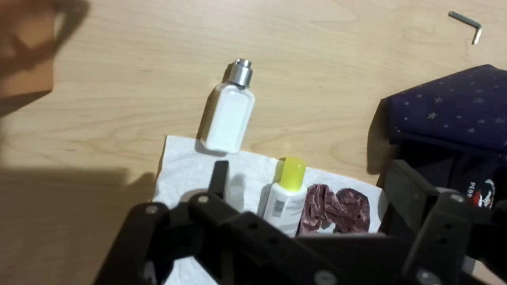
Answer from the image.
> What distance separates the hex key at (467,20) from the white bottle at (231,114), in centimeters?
Estimated: 30.6 centimeters.
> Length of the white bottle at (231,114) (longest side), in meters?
Roughly 0.082 meters.
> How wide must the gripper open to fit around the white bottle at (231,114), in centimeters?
My estimate is 4.1 centimeters.
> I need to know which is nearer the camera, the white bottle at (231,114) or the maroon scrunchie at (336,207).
The white bottle is nearer.
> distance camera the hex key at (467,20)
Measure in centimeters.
33.8 centimeters from the camera.
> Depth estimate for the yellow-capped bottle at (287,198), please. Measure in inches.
About 11.2 inches.
